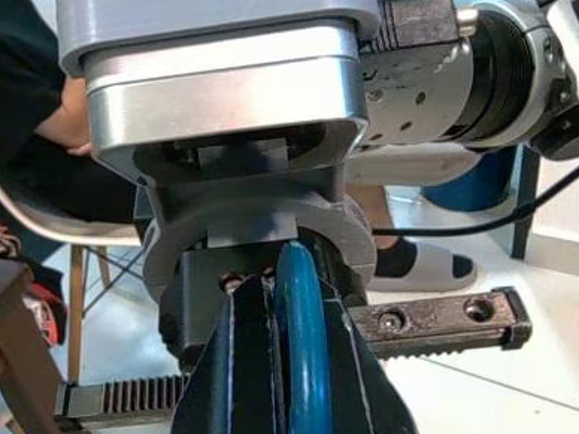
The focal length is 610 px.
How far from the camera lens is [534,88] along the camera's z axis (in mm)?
281

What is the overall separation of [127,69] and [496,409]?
3.796ft

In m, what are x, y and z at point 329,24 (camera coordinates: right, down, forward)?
(0.006, -0.029, 0.091)

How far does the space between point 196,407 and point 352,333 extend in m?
0.025

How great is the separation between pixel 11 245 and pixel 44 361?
41.2cm

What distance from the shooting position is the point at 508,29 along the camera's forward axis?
0.275 m

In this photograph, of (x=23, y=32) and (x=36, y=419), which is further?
(x=23, y=32)

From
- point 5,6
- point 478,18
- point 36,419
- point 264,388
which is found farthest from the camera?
point 5,6

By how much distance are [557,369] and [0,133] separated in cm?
104.9

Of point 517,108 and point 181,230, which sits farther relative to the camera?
point 517,108

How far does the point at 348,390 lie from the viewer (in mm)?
80

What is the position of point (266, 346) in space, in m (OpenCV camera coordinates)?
(-0.003, 0.018, 0.085)

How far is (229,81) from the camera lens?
0.296 feet

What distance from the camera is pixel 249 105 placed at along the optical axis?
0.091 metres

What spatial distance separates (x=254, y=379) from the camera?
0.264ft

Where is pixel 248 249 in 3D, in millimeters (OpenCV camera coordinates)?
(-10, 8, 141)

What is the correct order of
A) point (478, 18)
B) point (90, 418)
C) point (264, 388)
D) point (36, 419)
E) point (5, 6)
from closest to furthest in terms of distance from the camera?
point (264, 388)
point (90, 418)
point (478, 18)
point (36, 419)
point (5, 6)

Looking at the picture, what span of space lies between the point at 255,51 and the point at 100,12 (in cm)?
2.4

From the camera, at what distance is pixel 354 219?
6.11 inches

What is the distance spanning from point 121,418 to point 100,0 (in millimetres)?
91

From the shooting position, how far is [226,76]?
0.296 ft

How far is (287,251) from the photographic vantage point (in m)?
0.090

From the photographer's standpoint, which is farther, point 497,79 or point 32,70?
point 32,70
